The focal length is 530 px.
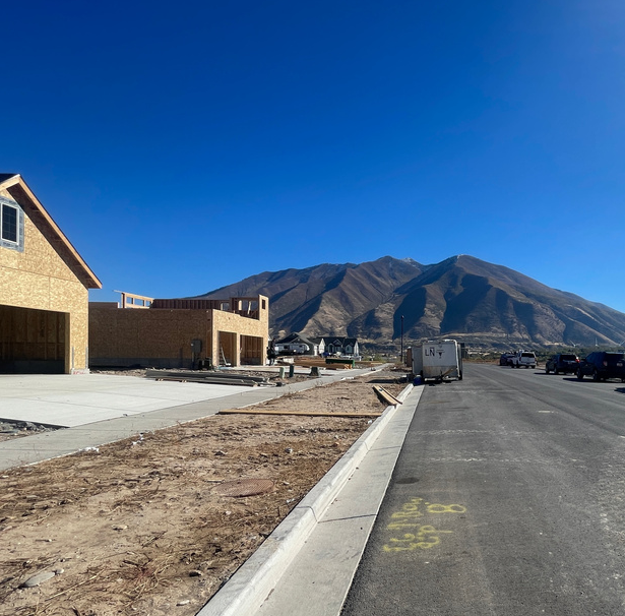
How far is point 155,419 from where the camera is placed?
12.6 meters

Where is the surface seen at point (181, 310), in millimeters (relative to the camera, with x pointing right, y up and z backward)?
(-9175, -248, -36952)

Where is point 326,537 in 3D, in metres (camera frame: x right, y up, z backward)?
(0.14, -2.18, -4.91)

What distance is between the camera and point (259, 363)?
5051 centimetres

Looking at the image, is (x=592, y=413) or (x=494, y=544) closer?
(x=494, y=544)

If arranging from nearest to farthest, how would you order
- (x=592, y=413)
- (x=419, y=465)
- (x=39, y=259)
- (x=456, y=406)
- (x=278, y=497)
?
(x=278, y=497)
(x=419, y=465)
(x=592, y=413)
(x=456, y=406)
(x=39, y=259)

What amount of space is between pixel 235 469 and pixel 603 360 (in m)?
28.9

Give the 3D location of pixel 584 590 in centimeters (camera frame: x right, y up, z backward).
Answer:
(194, -201, -368)

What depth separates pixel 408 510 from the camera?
563 centimetres

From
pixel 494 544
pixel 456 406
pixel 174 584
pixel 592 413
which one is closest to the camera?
pixel 174 584

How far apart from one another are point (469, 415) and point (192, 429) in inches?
290

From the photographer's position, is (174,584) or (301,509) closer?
(174,584)

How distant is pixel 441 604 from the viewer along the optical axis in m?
3.52

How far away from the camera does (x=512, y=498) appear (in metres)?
5.99

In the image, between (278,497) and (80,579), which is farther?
(278,497)

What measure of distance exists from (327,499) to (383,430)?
19.3ft

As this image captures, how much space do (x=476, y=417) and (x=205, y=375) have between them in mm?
17534

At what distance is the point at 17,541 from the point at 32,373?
85.5ft

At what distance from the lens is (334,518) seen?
547cm

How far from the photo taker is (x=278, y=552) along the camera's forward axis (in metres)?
4.14

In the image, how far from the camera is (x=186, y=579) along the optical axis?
12.3 feet

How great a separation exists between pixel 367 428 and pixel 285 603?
7954 millimetres

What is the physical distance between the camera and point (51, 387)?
729 inches
